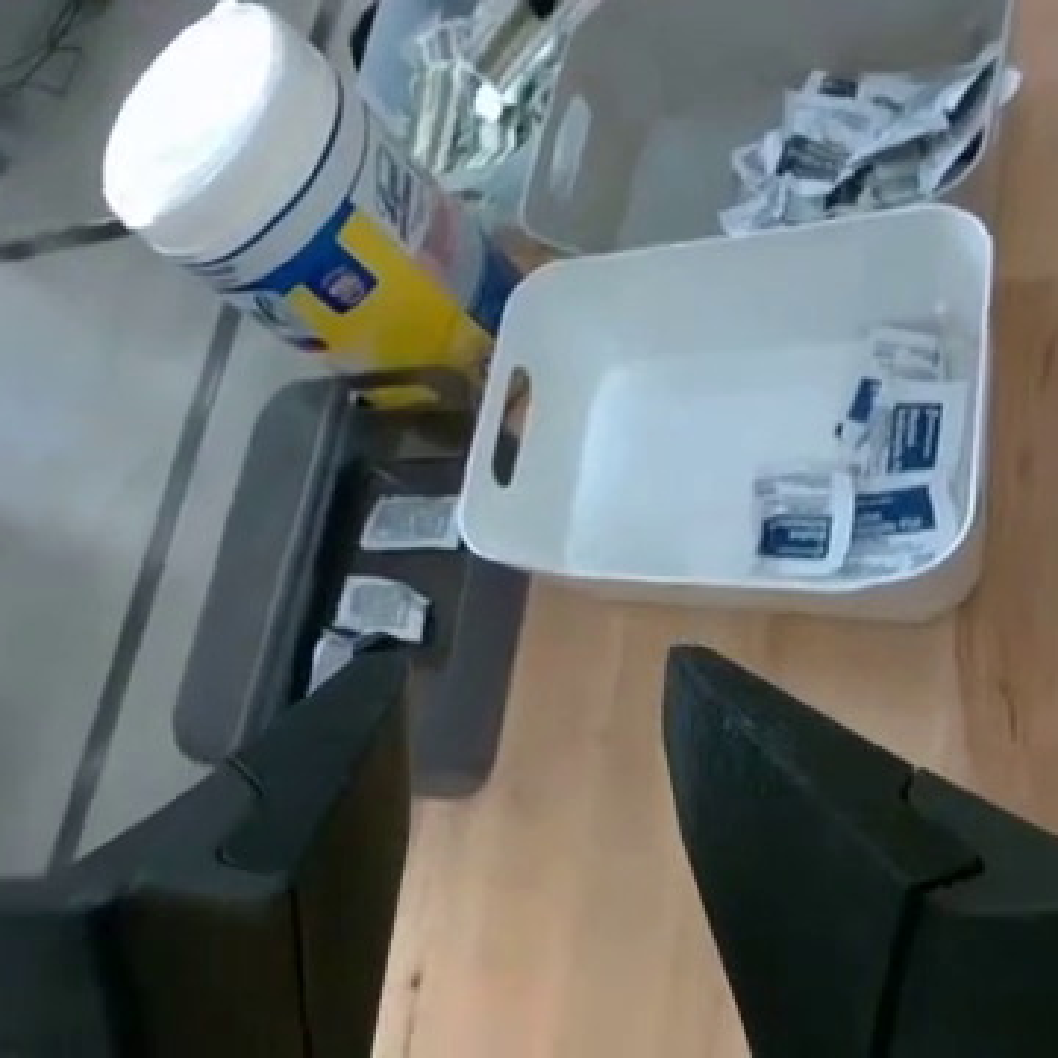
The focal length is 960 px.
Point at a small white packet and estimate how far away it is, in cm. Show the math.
Location: (800, 498)
Opposite edges: (756, 524), (850, 524)
Size in the image = 850 - 756 = 94 px
Real size ≈ 3.7 cm
Depth = focal length × real size / size in the image = 960 × 3.7 / 94 = 37.8 cm
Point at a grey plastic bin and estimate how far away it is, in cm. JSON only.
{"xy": [683, 69], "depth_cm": 48.0}
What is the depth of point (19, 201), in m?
3.003
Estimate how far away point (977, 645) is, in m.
0.350
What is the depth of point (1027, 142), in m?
0.403
